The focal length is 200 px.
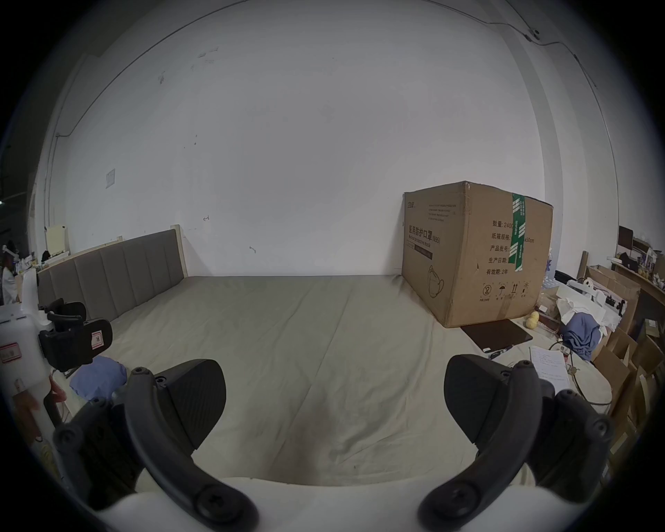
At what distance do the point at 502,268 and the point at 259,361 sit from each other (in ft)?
2.71

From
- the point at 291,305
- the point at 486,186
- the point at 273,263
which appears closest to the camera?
the point at 486,186

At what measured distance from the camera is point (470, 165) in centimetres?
92.5

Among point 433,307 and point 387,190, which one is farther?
point 387,190

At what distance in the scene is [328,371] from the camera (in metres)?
0.44

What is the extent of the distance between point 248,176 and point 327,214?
0.53m

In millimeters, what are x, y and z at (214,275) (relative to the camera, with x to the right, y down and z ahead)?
(-815, 65, 1210)

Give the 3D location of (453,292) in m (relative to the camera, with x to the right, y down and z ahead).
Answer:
(0.399, 0.084, 0.567)

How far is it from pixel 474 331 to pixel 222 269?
1405mm

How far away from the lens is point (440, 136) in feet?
2.93

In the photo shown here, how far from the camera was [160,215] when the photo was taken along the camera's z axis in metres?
1.09

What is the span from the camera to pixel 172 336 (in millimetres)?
517

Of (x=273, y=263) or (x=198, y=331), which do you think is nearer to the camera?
(x=198, y=331)

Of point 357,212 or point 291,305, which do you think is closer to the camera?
point 291,305

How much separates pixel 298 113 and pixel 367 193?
631 millimetres

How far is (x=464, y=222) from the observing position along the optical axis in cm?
49.5

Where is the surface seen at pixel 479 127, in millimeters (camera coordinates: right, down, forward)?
(956, -904, 826)

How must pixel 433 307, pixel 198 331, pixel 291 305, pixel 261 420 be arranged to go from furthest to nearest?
pixel 291 305, pixel 433 307, pixel 198 331, pixel 261 420

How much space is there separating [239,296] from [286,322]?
1.139 ft

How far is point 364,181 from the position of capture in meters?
1.02

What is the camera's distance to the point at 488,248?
506 millimetres

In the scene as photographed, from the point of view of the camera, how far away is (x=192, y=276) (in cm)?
117.1

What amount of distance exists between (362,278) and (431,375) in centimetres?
72.0
